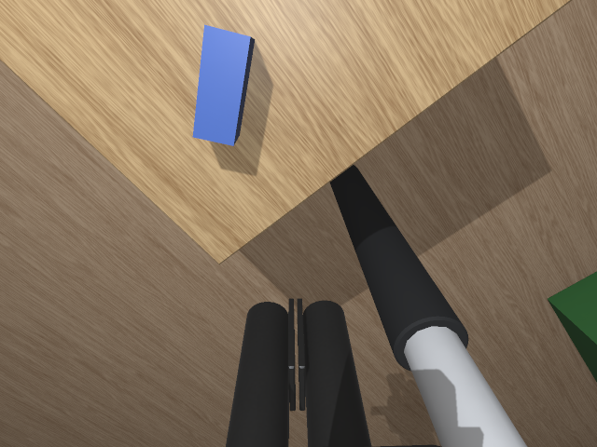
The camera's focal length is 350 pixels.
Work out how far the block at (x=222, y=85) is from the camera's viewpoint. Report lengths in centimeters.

26.3 centimeters

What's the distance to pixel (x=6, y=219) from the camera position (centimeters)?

102.1 centimeters

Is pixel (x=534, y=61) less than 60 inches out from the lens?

yes

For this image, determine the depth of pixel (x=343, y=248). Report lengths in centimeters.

110.6 centimeters

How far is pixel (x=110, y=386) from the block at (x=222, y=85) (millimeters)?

1434 millimeters

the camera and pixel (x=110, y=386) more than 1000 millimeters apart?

yes

